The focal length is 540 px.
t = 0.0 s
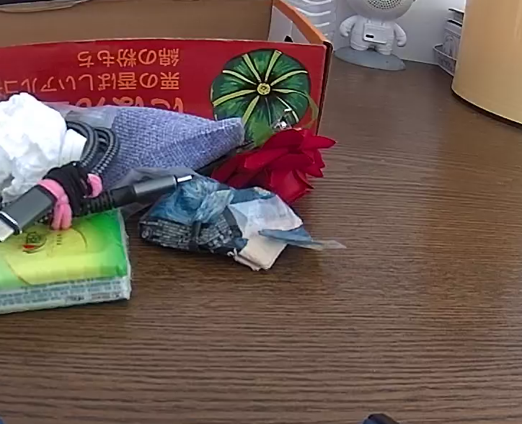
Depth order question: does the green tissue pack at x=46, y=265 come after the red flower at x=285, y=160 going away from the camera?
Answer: No
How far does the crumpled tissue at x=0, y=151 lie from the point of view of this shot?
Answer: 20.9 centimeters
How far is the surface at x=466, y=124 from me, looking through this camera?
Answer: 43.7 centimeters
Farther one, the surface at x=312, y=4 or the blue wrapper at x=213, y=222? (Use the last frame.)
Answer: The surface at x=312, y=4
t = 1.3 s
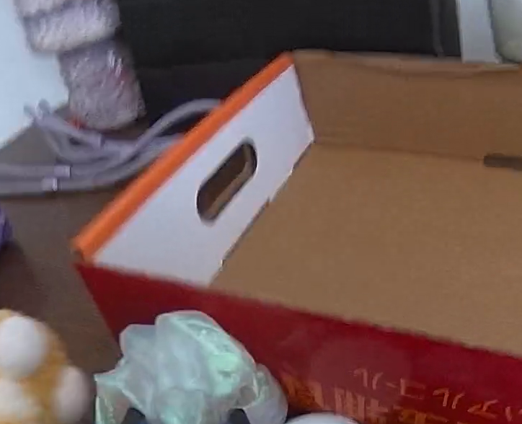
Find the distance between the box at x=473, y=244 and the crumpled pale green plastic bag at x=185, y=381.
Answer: 19.5 centimeters
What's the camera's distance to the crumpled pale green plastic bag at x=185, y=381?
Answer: 12.4 centimeters
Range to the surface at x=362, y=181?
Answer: 33.5 centimeters
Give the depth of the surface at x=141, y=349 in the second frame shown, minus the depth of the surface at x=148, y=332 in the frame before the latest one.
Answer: -5.1 centimeters
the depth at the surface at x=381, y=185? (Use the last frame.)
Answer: 32.7 centimeters
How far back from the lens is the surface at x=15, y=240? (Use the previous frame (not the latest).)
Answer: 19.1 centimeters
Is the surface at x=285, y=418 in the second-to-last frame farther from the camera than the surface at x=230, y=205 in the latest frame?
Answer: No
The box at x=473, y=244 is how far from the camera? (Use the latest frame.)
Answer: 26.7 centimeters
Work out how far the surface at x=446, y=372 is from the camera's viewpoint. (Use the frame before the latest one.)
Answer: 18.1 centimeters
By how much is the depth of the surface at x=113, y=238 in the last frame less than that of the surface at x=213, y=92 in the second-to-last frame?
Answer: 9.2 centimeters
